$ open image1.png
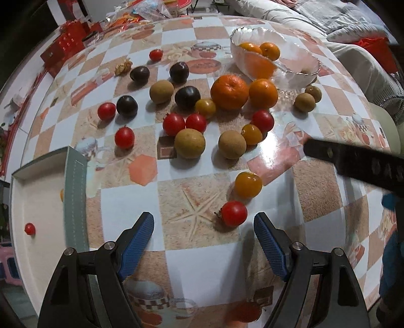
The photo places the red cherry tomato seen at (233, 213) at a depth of 4.4 inches.
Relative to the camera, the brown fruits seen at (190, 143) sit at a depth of 4.9 inches.
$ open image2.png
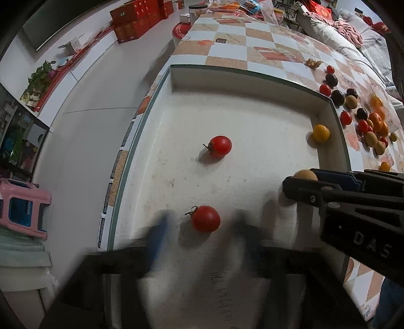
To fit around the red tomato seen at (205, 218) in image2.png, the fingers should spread 0.9 inches.
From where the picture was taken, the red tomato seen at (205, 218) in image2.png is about 4.4 inches away.
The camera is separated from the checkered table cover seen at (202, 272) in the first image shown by 4.5 inches.
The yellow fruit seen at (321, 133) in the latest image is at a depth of 5.3 inches.
